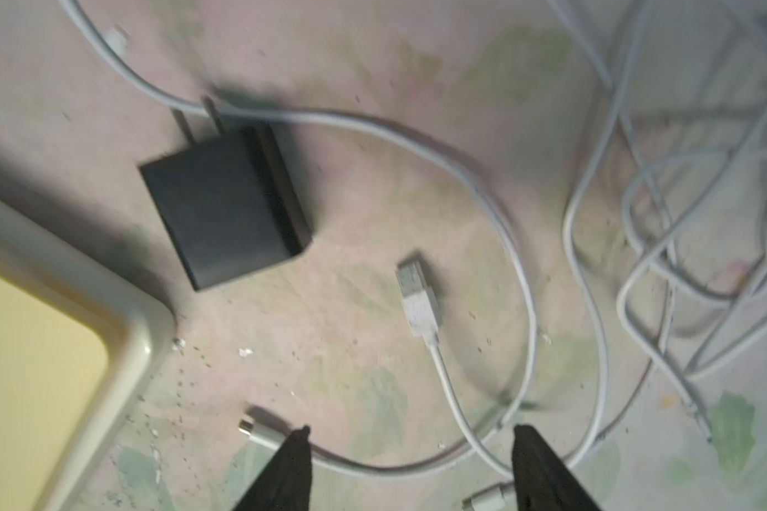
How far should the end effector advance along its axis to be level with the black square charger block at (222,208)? 6.8 centimetres or so.
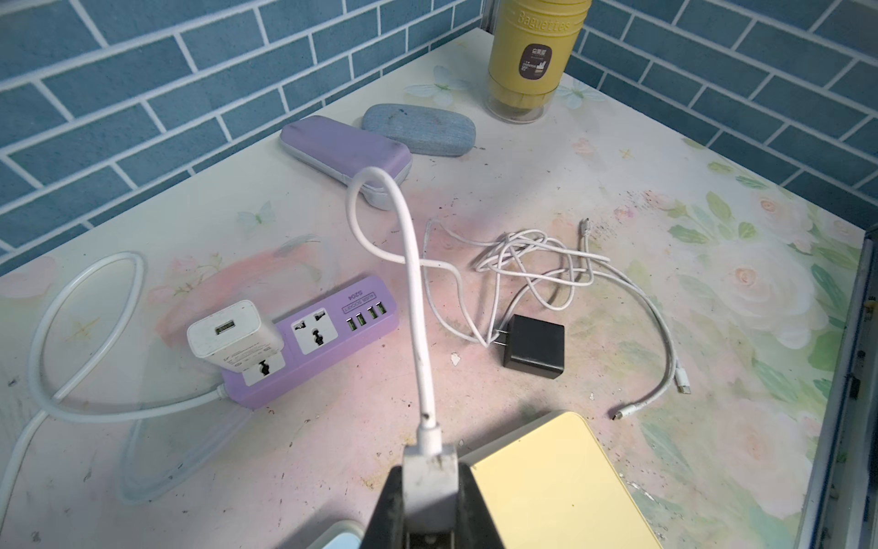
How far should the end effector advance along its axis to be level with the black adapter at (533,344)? 17.5 centimetres or so.
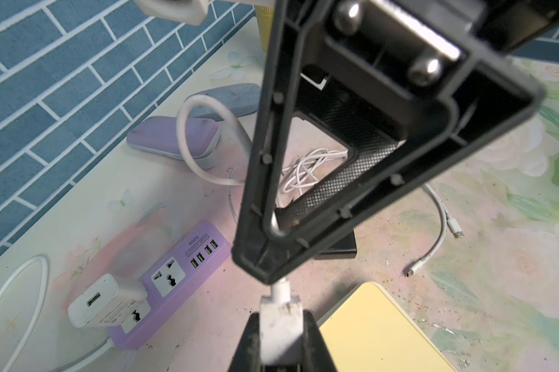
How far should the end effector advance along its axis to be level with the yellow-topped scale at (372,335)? 8.3 centimetres or so.
